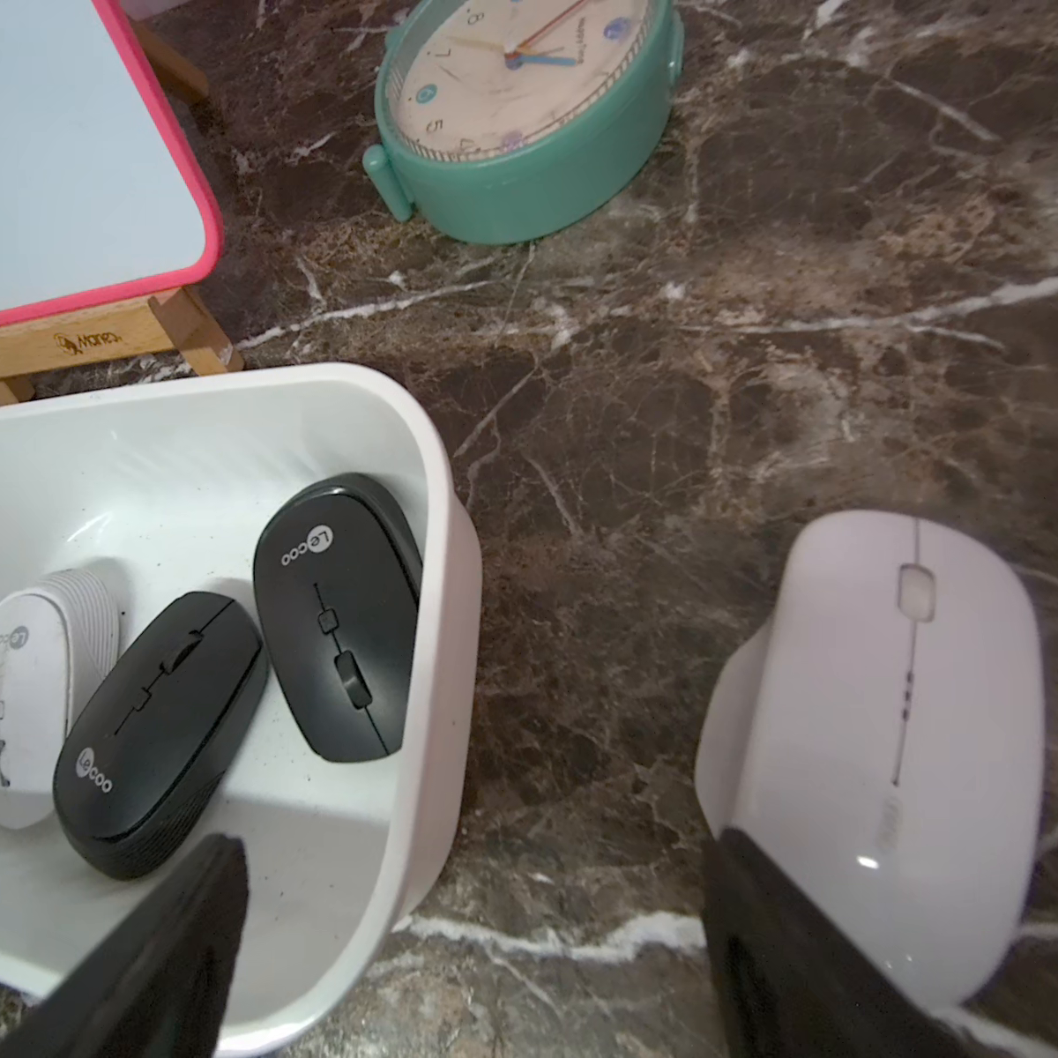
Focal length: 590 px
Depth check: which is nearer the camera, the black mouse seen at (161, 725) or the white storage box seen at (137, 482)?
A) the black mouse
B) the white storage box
A
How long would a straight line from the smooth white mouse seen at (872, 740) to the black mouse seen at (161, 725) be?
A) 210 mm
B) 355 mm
A
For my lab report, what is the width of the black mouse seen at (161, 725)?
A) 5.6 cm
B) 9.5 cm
A
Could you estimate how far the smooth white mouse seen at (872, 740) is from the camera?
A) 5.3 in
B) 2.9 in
A
